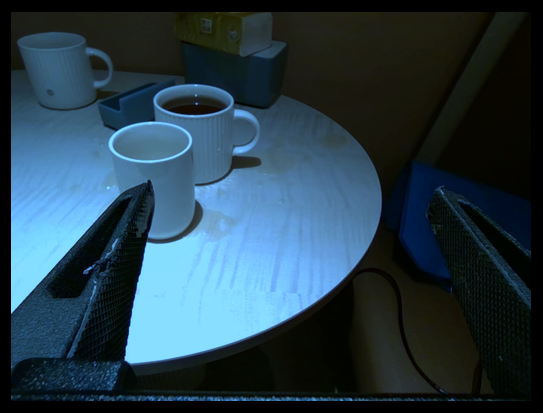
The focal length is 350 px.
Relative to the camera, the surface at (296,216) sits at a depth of 40 centimetres.
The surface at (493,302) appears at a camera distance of 8 centimetres.
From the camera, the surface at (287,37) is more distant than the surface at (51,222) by 31 centimetres.
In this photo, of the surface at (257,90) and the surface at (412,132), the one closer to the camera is the surface at (257,90).
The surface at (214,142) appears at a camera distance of 40 centimetres.
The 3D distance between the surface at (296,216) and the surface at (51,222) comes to 27 centimetres.
